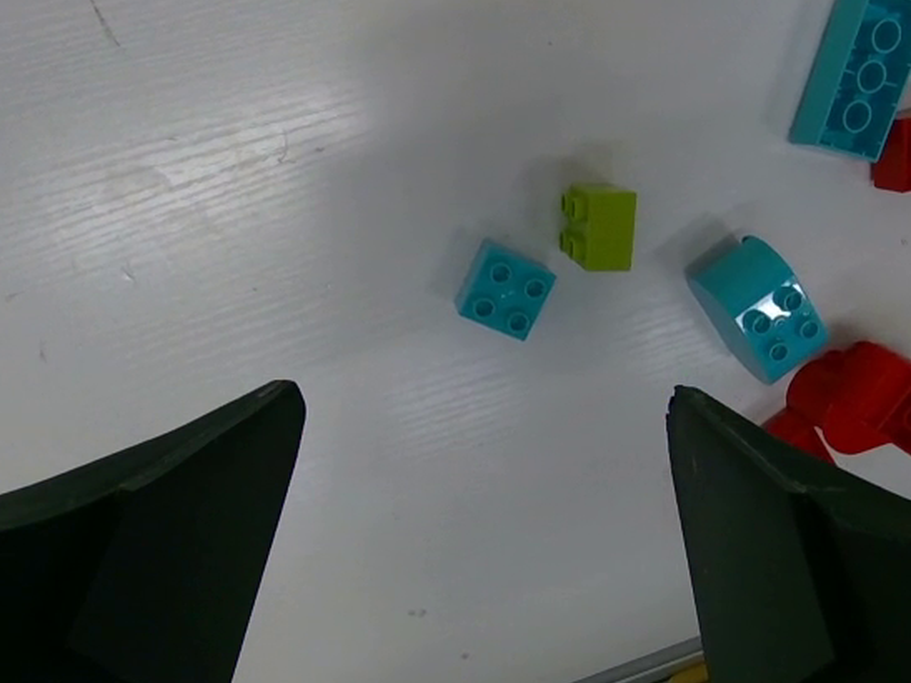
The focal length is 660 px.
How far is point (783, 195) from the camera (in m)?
0.297
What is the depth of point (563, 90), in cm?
26.7
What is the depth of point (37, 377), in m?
0.269
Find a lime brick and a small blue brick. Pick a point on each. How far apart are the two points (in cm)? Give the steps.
Lime brick: at (598, 210), depth ≈ 25.5 cm
Small blue brick: at (876, 29), depth ≈ 25.9 cm
Difference across the image ≈ 13.5 cm
Depth difference = 25.9 - 25.5 = 0.4 cm
Straight-line distance = √(difference across the image² + depth difference²) = √(13.5² + 0.4²) = 13.5 cm
